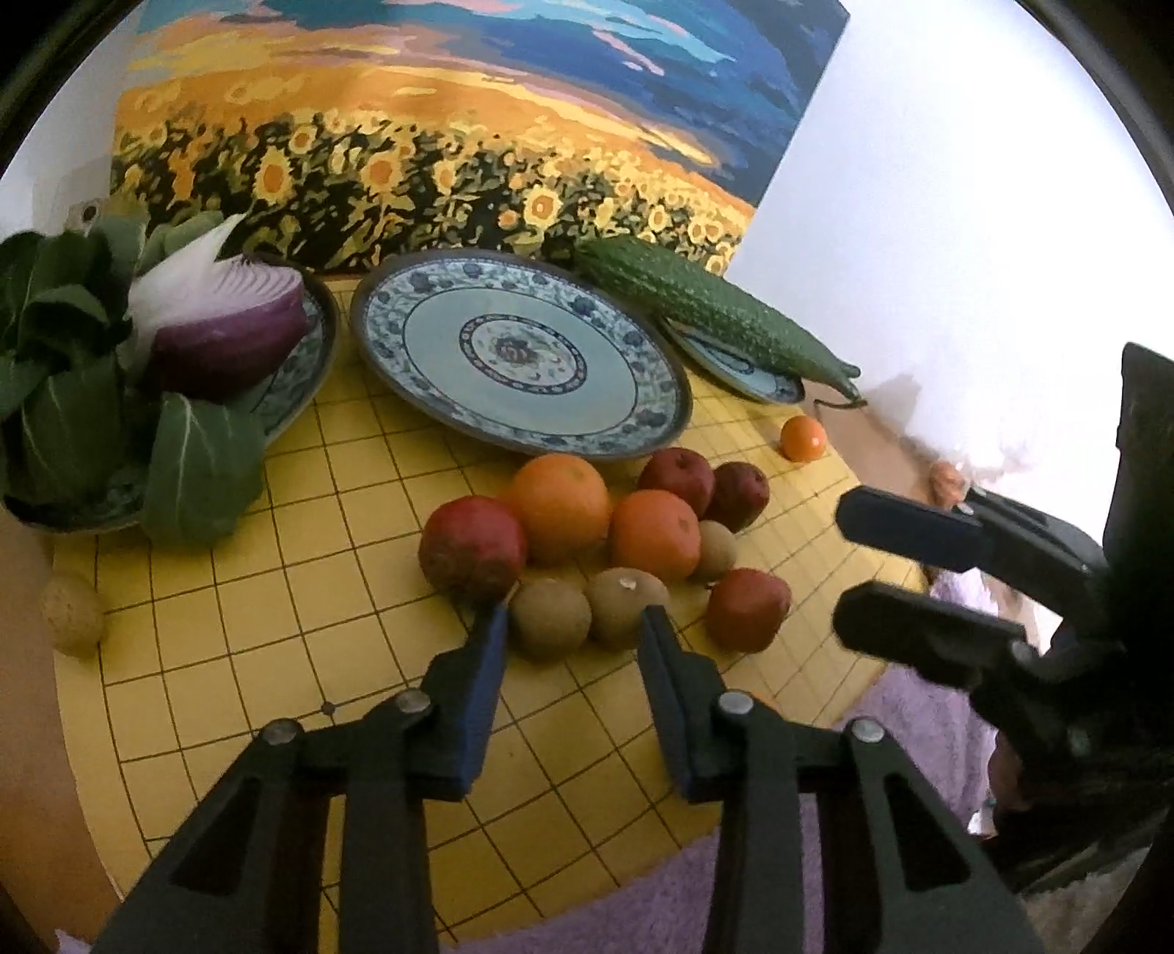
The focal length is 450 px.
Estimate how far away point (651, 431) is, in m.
0.20
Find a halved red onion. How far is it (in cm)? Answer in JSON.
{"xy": [228, 323], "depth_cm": 9.4}
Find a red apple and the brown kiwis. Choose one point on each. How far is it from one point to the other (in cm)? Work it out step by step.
Red apple: pixel (474, 547), depth ≈ 11.6 cm
Brown kiwis: pixel (551, 617), depth ≈ 12.0 cm
Difference in the image plane ≈ 2.8 cm
Depth difference = 12.0 - 11.6 = 0.4 cm
Straight-line distance = √(difference in the image plane² + depth difference²) = √(2.8² + 0.4²) = 2.8 cm
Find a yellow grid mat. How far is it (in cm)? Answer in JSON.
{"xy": [294, 588], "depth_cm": 11.3}
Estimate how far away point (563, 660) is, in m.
0.13
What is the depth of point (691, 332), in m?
0.31
